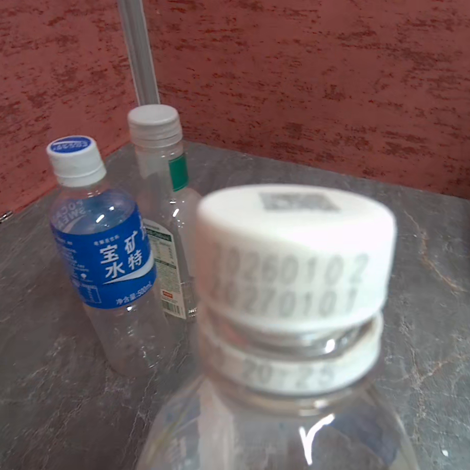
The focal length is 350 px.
> In a horizontally flipped copy of this photo, which side of the green-banded bottle at pixel (162, 164) would the blue-and-white cap at pixel (74, 159) be on: right or left?
Right
> If the green-banded bottle at pixel (162, 164) swapped spots with whatever lies at the centre of the frame, would the centre item head left or right?
Left
> Trimming the picture strip by strip from its top, does the green-banded bottle at pixel (162, 164) survive longer than the blue-labelled bottle at pixel (104, 257)?
No
> In OpenGL-style texture coordinates with v = 0 at the bottom of the image, which has the greater v, the plain white cap at pixel (153, 122) or the blue-labelled bottle at pixel (104, 257)?
The plain white cap
> Which half of the frame is the worse place to drop a tool that must not touch the plain white cap at pixel (153, 122), right or left?
Left
